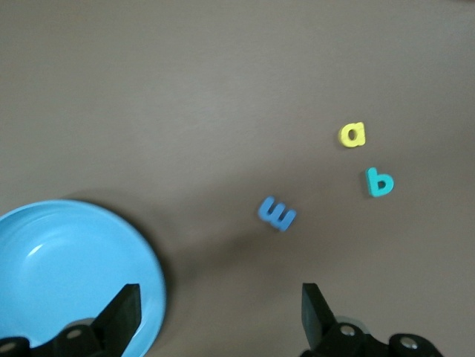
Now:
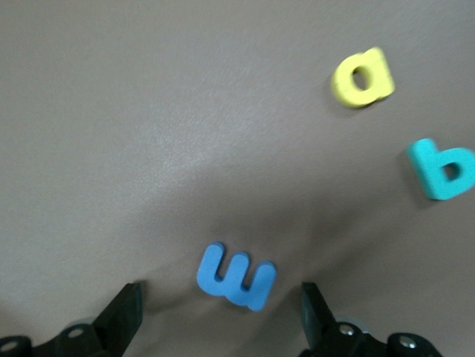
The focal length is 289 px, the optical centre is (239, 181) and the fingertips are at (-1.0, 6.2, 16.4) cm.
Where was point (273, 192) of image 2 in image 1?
[301, 178]
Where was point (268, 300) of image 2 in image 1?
[288, 227]
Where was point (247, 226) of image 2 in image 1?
[287, 191]
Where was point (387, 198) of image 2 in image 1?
[351, 191]
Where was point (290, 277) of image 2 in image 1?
[301, 218]
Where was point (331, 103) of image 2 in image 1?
[336, 143]
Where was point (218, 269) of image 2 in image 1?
[270, 208]
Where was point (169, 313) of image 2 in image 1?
[240, 226]
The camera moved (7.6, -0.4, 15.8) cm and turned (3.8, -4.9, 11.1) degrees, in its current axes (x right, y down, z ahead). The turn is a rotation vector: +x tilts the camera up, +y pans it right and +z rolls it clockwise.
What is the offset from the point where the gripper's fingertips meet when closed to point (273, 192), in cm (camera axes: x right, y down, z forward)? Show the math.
In image 1: (301, 178)
Lens distortion: small
Without the rotation = (301, 178) rotated by (-3.8, 4.9, -11.1) degrees = (327, 183)
Parallax in x = 327 - 273 = 54 px
Pixels from centre = 327 - 239 = 88 px
Depth = (focal length × move right - pixels from centre × move ahead) / parallax = (289 × 7.6 - 88 × 15.8) / 54 = (2196.4 - 1390.4) / 54 = 806 / 54 = 14.9 cm
Right of the camera = (x - centre x) × depth / focal length = (273 - 239) × 14.9 / 289 = 1.8 cm
Down from the camera = (y - centre y) × depth / focal length = (192 - 181) × 14.9 / 289 = 0.6 cm
From the fingertips = (right, down, depth) - fingertips = (1.8, 0.6, 14.9) - (-1.0, 6.2, 16.4) = (2.8, -5.6, -1.5) cm
Is that point where the fingertips would close? no
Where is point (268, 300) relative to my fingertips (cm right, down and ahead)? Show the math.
In image 1: (288, 227)
Lens distortion: small
Without the rotation = (288, 227) rotated by (-3.8, 4.9, -11.1) degrees = (325, 235)
Parallax in y = 235 - 300 = -65 px
Pixels from centre = 235 - 181 = 54 px
Depth = (focal length × move down - pixels from centre × move ahead) / parallax = (289 × (-0.4) - 54 × 15.8) / (-65) = (-115.6 - 853.2) / (-65) = -968.8 / (-65) = 14.9 cm
Right of the camera = (x - centre x) × depth / focal length = (268 - 239) × 14.9 / 289 = 1.5 cm
Down from the camera = (y - centre y) × depth / focal length = (300 - 181) × 14.9 / 289 = 6.1 cm
From the fingertips = (right, down, depth) - fingertips = (1.5, 6.1, 14.9) - (-1.0, 6.2, 16.4) = (2.5, -0.1, -1.5) cm
Is that point where the fingertips would close? maybe
